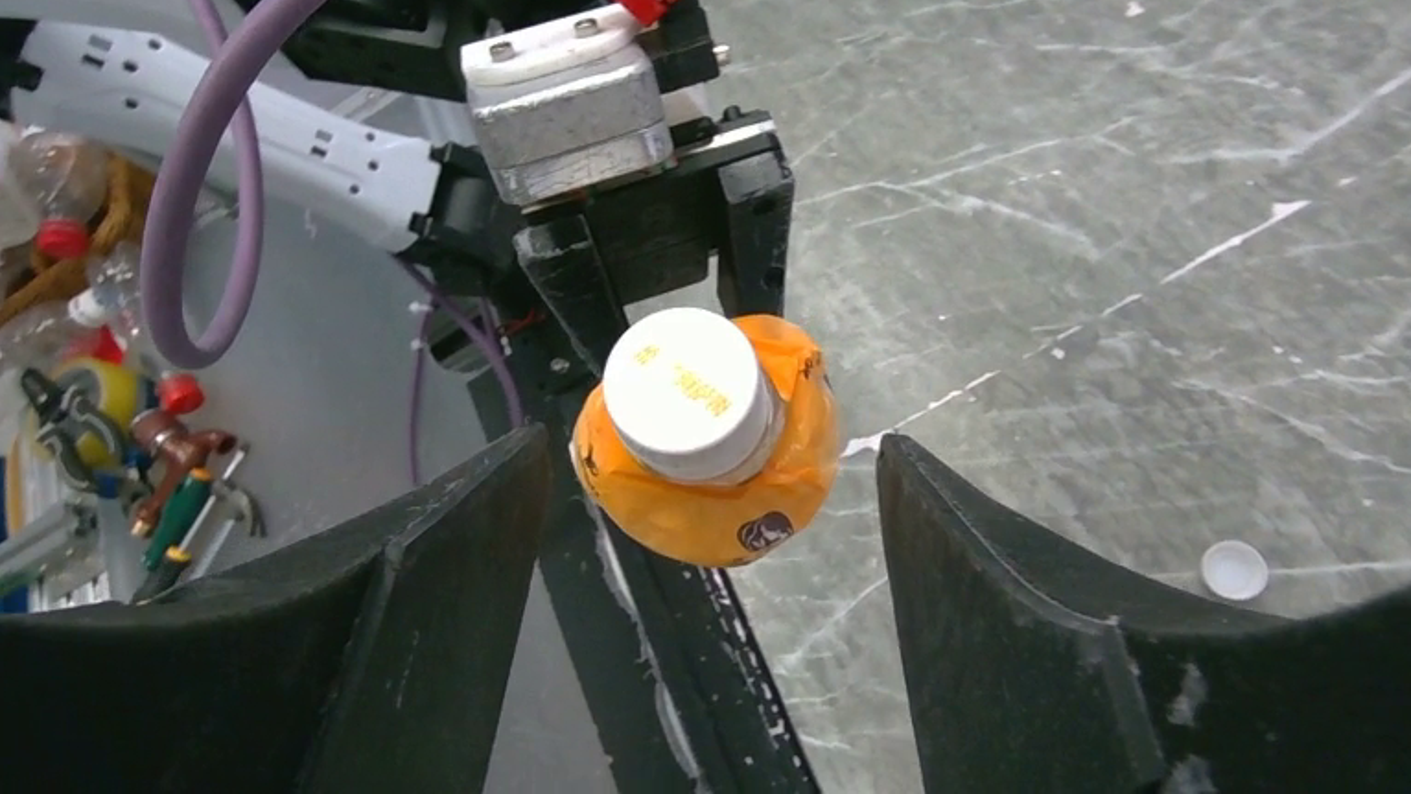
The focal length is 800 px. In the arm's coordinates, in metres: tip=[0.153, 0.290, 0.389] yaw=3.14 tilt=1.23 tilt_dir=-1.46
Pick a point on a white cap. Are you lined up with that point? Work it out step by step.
White cap: at (689, 406)
Going straight down, the gripper lands at: (709, 448)
Offset right in the picture ≈ -0.003 m
Offset up in the picture ≈ 0.008 m
Picture right, in the arm's axes = (cos(yaw), sin(yaw)) = (cos(3.14), sin(3.14)) = (-1.000, 0.002)
Picture up, in the arm's axes = (-sin(yaw), cos(yaw)) = (-0.002, -1.000)
Move = offset right × picture right + offset up × picture up = -0.003 × (-1.000, 0.002) + 0.008 × (-0.002, -1.000) = (0.003, -0.008) m
New position = tip + move = (0.153, 0.290) + (0.003, -0.008) = (0.156, 0.282) m
Distance to move = √(0.003² + (-0.008)²) = 0.009 m
Lined up (within 0.02 m)? 0.009 < 0.02, so yes
